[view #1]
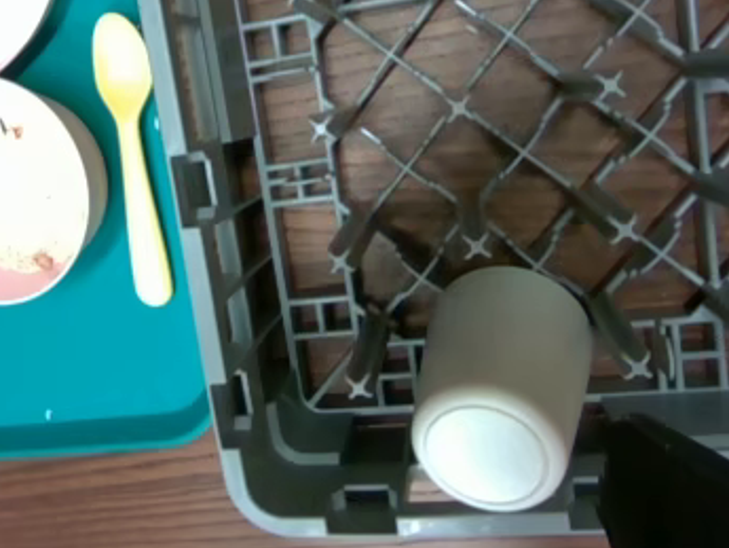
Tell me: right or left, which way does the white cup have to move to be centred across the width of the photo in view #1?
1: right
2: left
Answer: 2
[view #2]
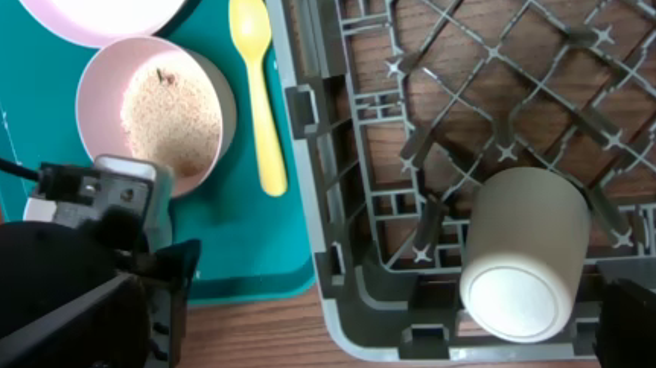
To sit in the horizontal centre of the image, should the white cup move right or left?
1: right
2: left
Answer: 2
